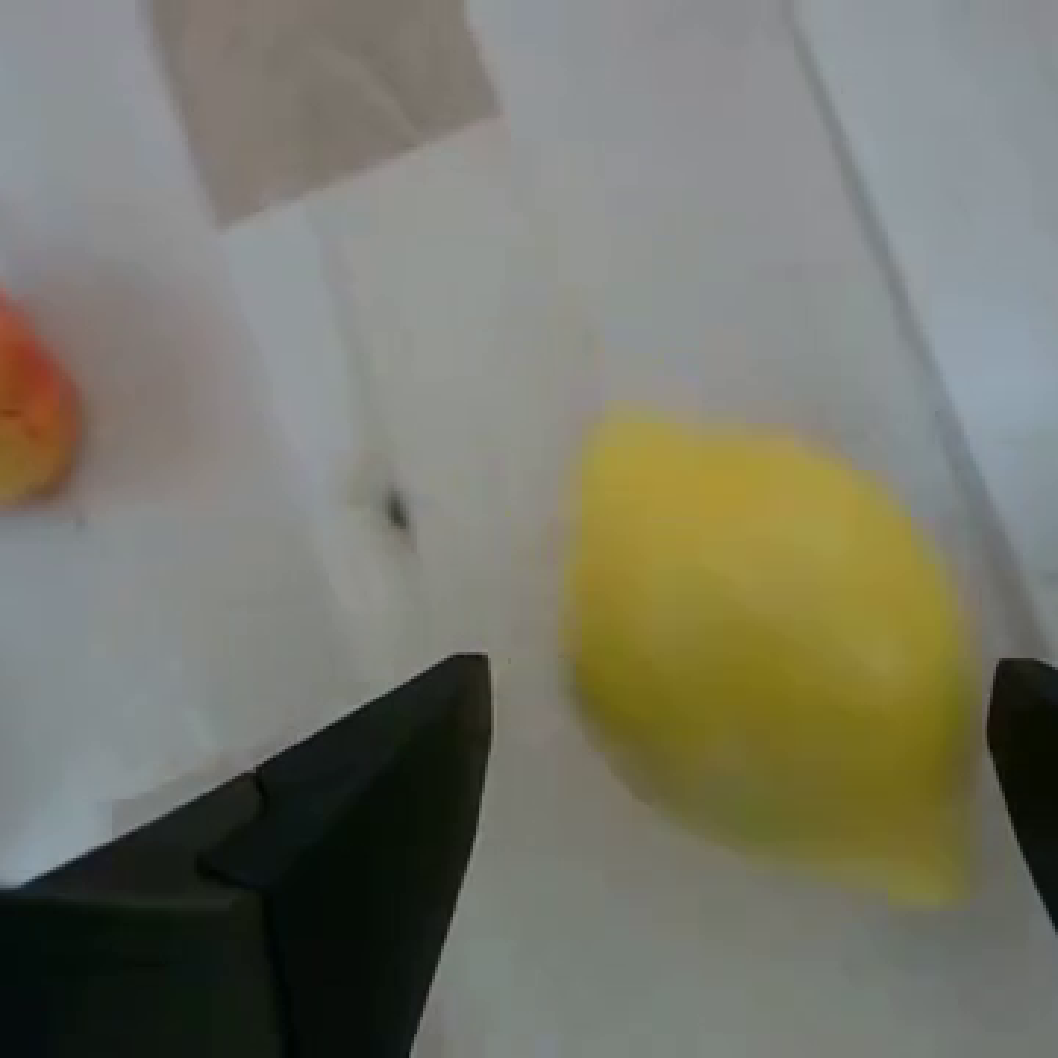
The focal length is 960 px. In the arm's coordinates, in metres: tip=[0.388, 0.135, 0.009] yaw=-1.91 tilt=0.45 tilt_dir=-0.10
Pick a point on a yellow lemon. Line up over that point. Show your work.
Yellow lemon: at (771, 653)
Going straight down, the gripper lands at: (746, 693)
Offset right in the picture ≈ 0.004 m
Offset up in the picture ≈ 0.004 m
Picture right, in the arm's axes = (cos(yaw), sin(yaw)) = (cos(-1.91), sin(-1.91)) = (-0.333, -0.943)
Picture up, in the arm's axes = (-sin(yaw), cos(yaw)) = (0.943, -0.333)
Move = offset right · picture right + offset up · picture up = 0.004 · (-0.333, -0.943) + 0.004 · (0.943, -0.333) = (0.002, -0.005) m
New position = tip + move = (0.388, 0.135) + (0.002, -0.005) = (0.390, 0.130) m
Distance to move = √(0.002² + (-0.005)²) = 0.005 m
Lined up before the move (within 0.02 m)? 0.005 < 0.02, so yes
